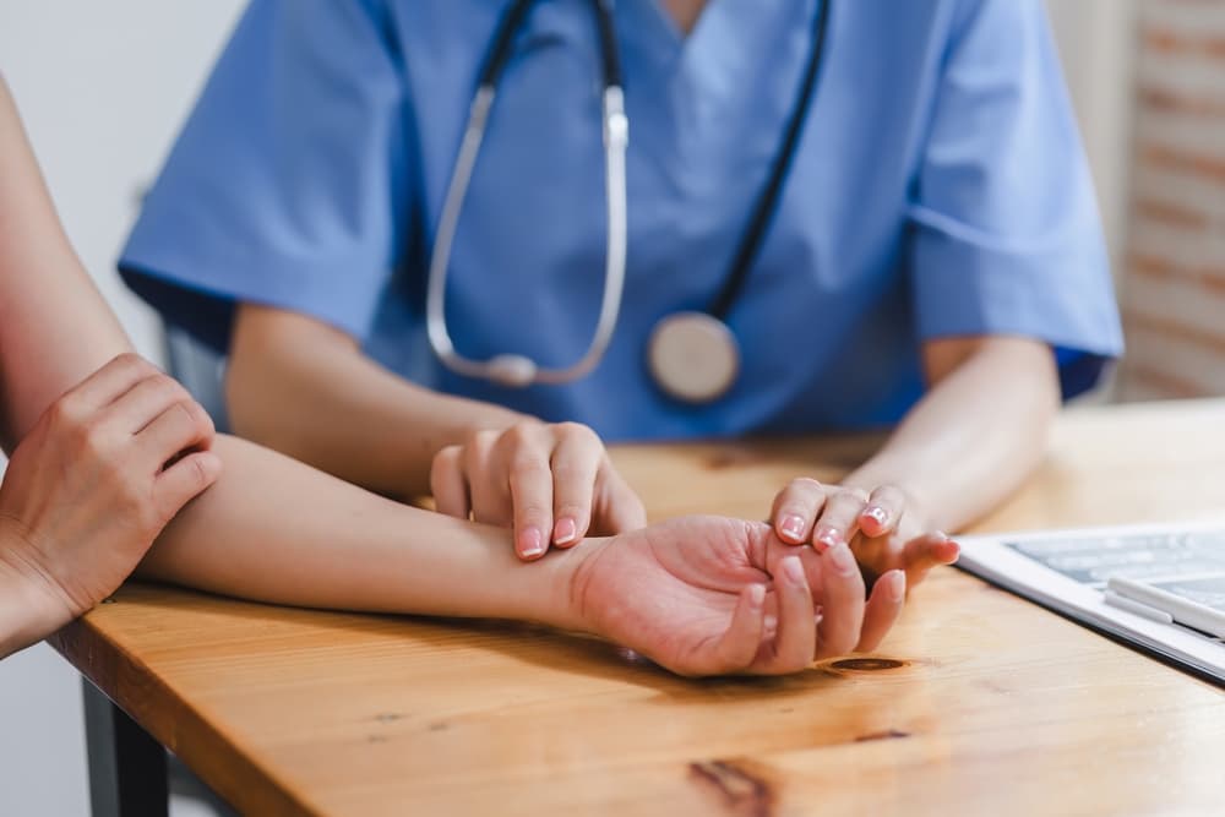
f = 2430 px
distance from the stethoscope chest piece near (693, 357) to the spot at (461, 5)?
20.7 centimetres
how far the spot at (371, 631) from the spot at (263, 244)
34.3 centimetres
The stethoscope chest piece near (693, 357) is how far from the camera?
120.3 centimetres
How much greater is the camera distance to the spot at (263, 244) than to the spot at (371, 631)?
29.4 centimetres
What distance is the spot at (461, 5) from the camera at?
119.4 centimetres
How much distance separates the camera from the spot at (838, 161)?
120.7 centimetres
